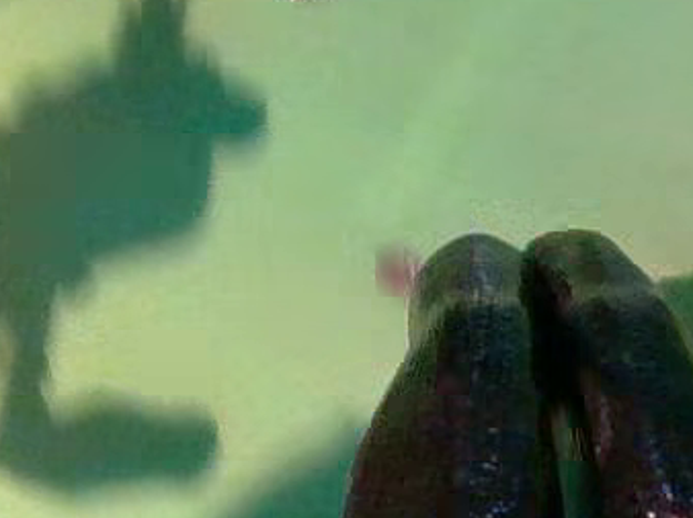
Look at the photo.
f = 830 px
Q: Straight-line distance, the surface at (x=208, y=402) to the surface at (x=421, y=76)? Roughly is fine. Reply in plain English.
A: Best guess: 7 cm.
Q: Straight-line distance, the surface at (x=605, y=148) to the surface at (x=312, y=289)? Roughly is fine. Reply in plain English.
A: Best guess: 6 cm.
Q: Straight-line distance, the surface at (x=365, y=76) to the surface at (x=9, y=373)? Roughly is fine. Reply in plain English.
A: Best guess: 11 cm.
Q: Quick one: depth of the surface at (x=208, y=402)? Roughly is fine. Reply in plain English.
A: Somewhere near 17 cm.
Q: Which of the surface at (x=160, y=31) or the surface at (x=605, y=148) is the shorter distance from the camera? Reply in plain English.
A: It's the surface at (x=605, y=148).
Q: Estimate how far from the lens the surface at (x=365, y=76) is. Roughly is fine. Reply in plain English.
A: 16 cm from the camera.
Q: How far back from the lens is the surface at (x=312, y=289)? Roughly is fine. Reply in plain English.
A: Roughly 16 cm from the viewpoint.
